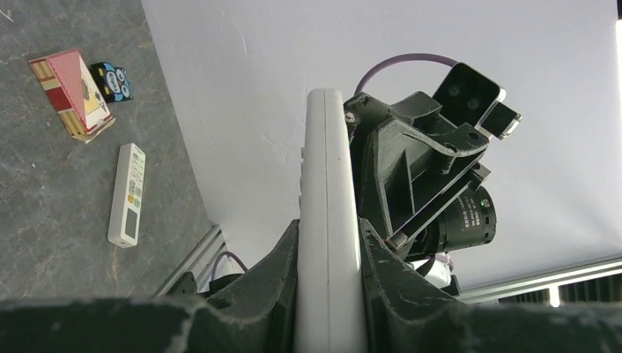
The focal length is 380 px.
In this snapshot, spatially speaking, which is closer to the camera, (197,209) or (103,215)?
(103,215)

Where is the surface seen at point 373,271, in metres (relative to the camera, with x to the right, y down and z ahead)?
(0.015, 0.023, 0.092)

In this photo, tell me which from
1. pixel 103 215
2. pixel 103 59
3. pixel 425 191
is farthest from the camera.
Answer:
pixel 103 59

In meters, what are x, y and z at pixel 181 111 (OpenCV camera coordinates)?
(-0.270, -0.135, 0.814)

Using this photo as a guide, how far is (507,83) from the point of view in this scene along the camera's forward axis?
0.77 meters

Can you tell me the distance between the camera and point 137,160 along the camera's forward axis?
56.9 cm

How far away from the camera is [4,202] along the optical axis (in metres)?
0.37

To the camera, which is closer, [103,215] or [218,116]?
[103,215]

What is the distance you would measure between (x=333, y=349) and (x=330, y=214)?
1.53 inches

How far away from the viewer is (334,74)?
79.0cm

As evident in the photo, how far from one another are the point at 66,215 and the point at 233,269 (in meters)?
0.49

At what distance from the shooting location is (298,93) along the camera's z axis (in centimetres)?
80.1

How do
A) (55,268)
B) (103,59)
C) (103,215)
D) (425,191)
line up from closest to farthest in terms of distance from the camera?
(425,191) → (55,268) → (103,215) → (103,59)

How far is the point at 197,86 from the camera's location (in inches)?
31.63

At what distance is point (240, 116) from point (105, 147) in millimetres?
323

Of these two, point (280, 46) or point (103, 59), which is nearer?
point (103, 59)

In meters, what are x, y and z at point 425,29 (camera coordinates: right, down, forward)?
(0.233, -0.299, 0.758)

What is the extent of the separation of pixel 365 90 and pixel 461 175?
578 millimetres

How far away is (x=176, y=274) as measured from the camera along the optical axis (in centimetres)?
64.2

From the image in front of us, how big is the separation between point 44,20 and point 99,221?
0.25 metres

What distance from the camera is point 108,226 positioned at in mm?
501

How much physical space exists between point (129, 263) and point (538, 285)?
0.84 m

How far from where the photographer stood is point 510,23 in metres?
0.74
